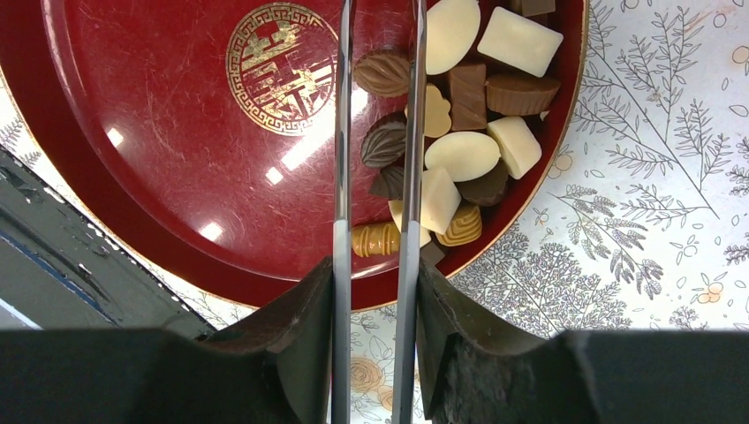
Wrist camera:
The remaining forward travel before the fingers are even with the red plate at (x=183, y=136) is 0.107 m.
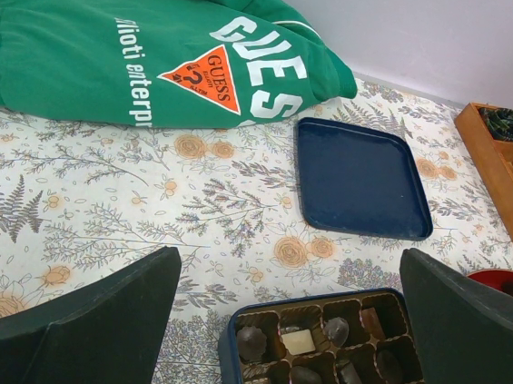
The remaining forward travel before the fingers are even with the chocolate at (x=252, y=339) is 0.055 m.
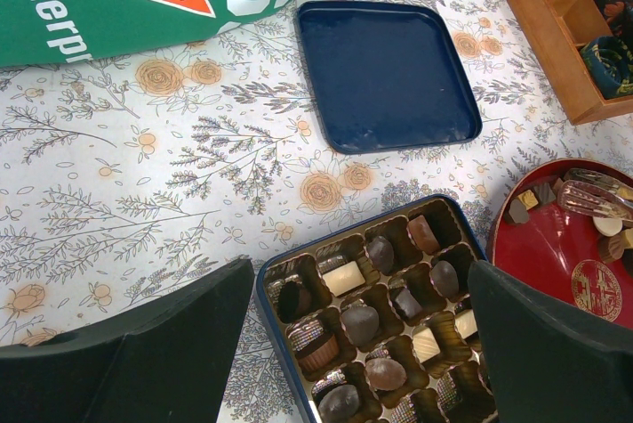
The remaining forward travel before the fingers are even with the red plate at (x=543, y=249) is 0.159 m.
